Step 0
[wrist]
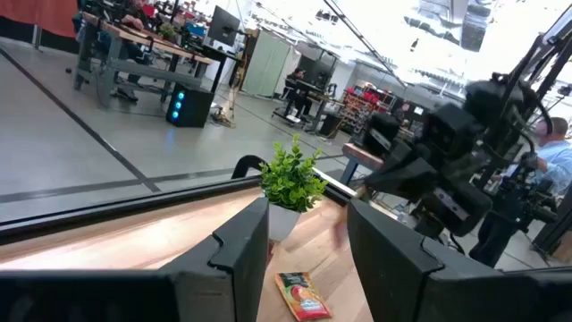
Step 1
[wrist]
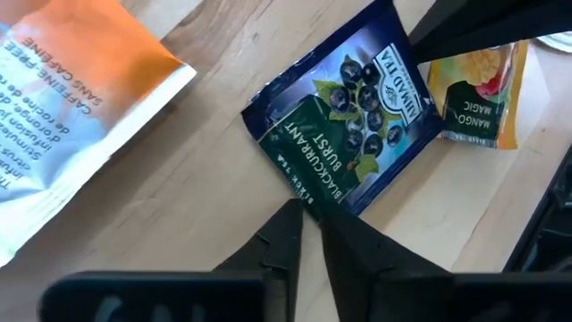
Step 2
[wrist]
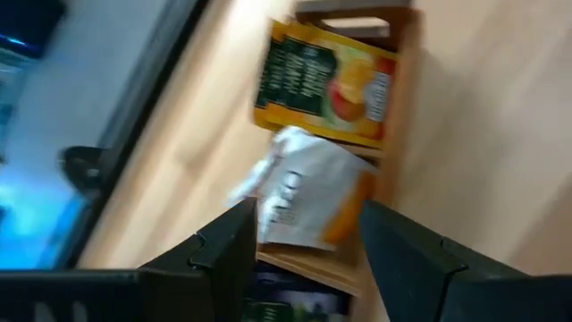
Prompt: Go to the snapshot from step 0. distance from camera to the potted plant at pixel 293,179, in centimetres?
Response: 47.7 cm

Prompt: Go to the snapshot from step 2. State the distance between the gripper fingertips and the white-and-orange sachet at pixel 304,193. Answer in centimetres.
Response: 6.5 cm

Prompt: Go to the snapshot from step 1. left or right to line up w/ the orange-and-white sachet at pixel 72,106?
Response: left

